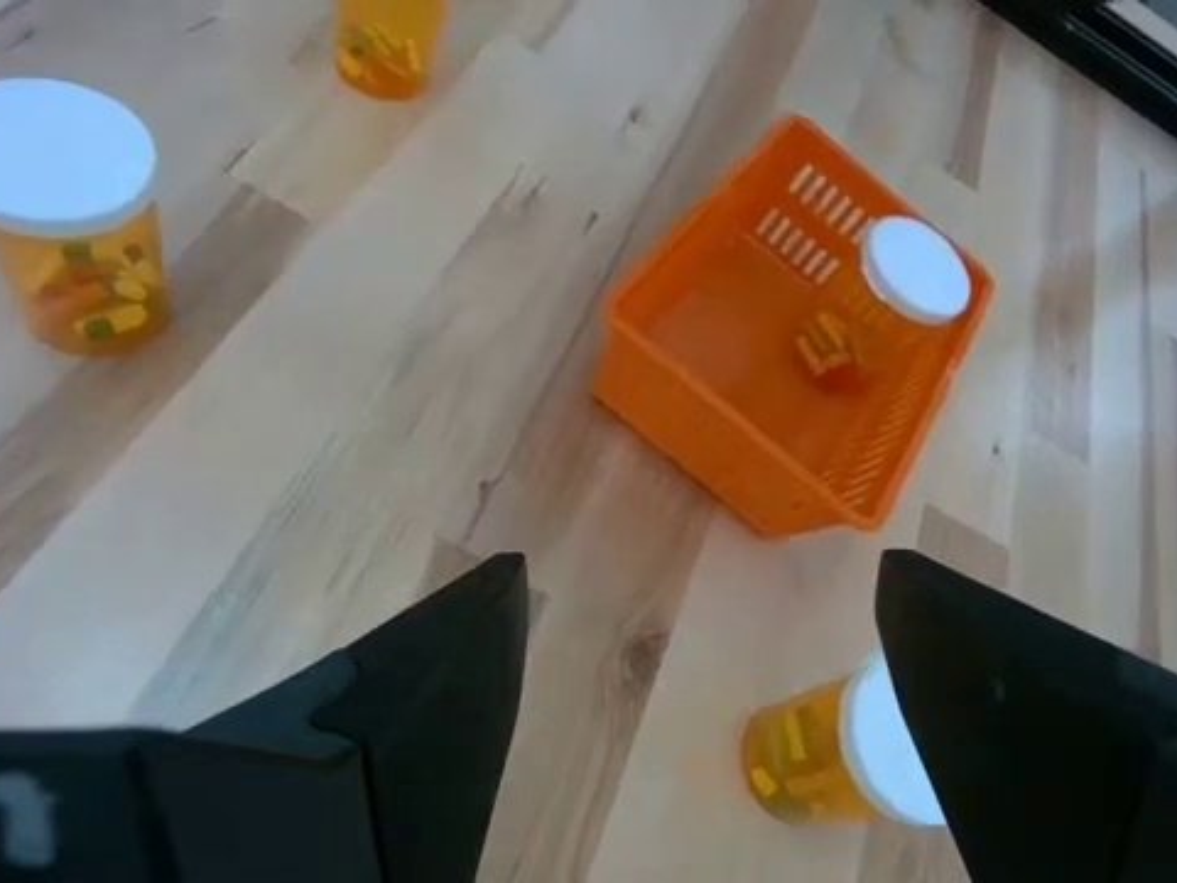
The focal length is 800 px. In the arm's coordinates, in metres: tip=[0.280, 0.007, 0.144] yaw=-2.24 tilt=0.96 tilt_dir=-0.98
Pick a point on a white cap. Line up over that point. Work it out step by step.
White cap: pixel (40, 145)
Where the gripper would land: (464, 765)
Gap right in the picture ≈ -0.133 m
Gap up in the picture ≈ 0.119 m
Picture right, in the arm's axes = (cos(yaw), sin(yaw)) = (cos(-2.24), sin(-2.24)) = (-0.620, -0.784)
Picture up, in the arm's axes = (-sin(yaw), cos(yaw)) = (0.784, -0.620)
Move = gap right · picture right + gap up · picture up = -0.133 · (-0.620, -0.784) + 0.119 · (0.784, -0.620) = (0.176, 0.030) m
Target = tip + move = (0.280, 0.007) + (0.176, 0.030) = (0.456, 0.037) m
Distance to move = √(0.176² + 0.030²) = 0.179 m
Already lined up (within 0.02 m)? 0.179 ≥ 0.02, so no
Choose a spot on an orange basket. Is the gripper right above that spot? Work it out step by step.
Orange basket: pixel (744, 437)
Where the gripper would land: (464, 765)
Gap right in the picture ≈ 0.063 m
Gap up in the picture ≈ 0.092 m
Picture right, in the arm's axes = (cos(yaw), sin(yaw)) = (cos(-2.24), sin(-2.24)) = (-0.620, -0.784)
Picture up, in the arm's axes = (-sin(yaw), cos(yaw)) = (0.784, -0.620)
Move = gap right · picture right + gap up · picture up = 0.063 · (-0.620, -0.784) + 0.092 · (0.784, -0.620) = (0.033, -0.106) m
Target = tip + move = (0.280, 0.007) + (0.033, -0.106) = (0.313, -0.099) m
Distance to move = √(0.033² + (-0.106)²) = 0.111 m
Lined up (within 0.02 m)? 0.111 ≥ 0.02, so no
